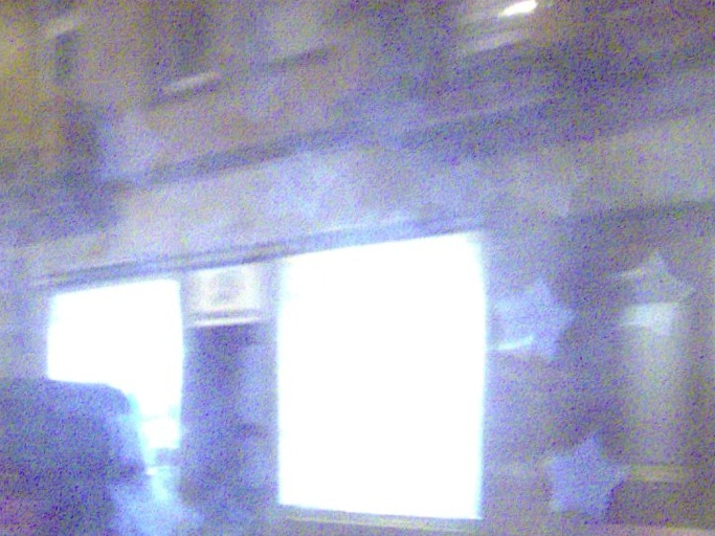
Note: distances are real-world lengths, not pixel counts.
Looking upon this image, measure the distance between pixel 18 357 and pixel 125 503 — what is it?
694 cm

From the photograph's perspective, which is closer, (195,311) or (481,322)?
(481,322)

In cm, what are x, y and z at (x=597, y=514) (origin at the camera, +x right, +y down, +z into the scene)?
(202, 204, 902)

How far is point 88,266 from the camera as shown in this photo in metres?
12.1

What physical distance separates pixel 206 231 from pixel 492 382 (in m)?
3.74

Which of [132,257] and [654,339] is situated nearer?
[654,339]

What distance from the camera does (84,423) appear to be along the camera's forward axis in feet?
21.6

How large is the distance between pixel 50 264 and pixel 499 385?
6282mm

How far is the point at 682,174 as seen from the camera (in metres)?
8.61

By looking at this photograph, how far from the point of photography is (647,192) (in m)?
8.84

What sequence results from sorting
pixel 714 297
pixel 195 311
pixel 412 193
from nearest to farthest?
pixel 714 297, pixel 412 193, pixel 195 311

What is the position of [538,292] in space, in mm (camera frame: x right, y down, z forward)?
(1507, 220, 9188)

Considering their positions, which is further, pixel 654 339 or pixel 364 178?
pixel 364 178

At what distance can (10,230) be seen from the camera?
1323 centimetres

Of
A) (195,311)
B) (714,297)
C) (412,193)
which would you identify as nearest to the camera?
(714,297)

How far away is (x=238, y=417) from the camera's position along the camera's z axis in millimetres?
11843

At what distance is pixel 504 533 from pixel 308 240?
340cm

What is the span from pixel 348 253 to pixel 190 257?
2040 millimetres

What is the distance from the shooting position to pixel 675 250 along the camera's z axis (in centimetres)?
897

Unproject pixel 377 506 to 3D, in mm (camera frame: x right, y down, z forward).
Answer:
(206, 2311, 10392)

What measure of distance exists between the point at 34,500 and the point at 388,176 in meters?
5.17

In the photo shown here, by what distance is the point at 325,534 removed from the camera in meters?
10.1

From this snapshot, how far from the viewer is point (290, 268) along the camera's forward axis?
10755mm
